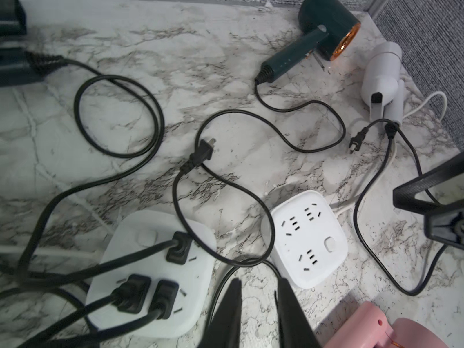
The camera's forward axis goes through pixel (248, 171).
Q: If the gripper had to move its fingertip point to the black plug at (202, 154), what x, y, z displacement in centimetres along the camera axes (x right, y down, z forward) would that be?
A: [-6.4, -7.7, 13.9]
Q: Where does the pink blow dryer lie, in centimetres, relative to the point between the gripper's closed fingertips? Use camera axes x right, y down, z forward.
A: [12.7, 11.5, 12.7]
